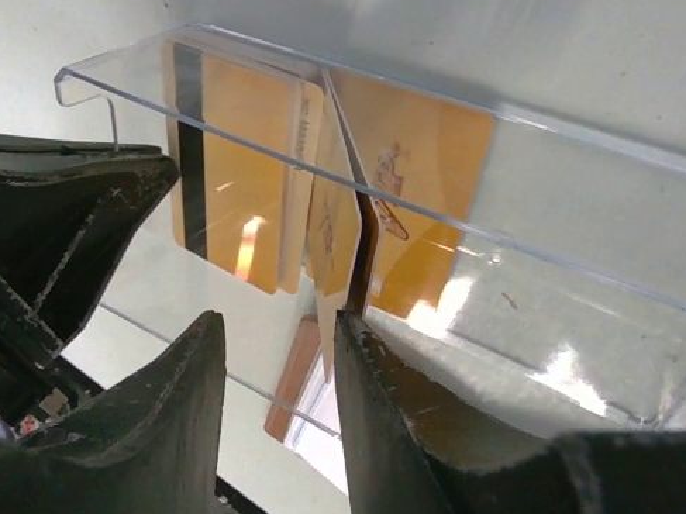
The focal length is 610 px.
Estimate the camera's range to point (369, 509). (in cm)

8.6 centimeters

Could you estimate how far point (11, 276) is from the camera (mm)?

170 millimeters

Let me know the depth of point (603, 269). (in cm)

18.9 centimeters

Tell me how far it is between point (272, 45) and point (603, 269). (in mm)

126 millimeters

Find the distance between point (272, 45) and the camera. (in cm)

20.1 centimeters

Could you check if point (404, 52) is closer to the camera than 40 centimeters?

yes

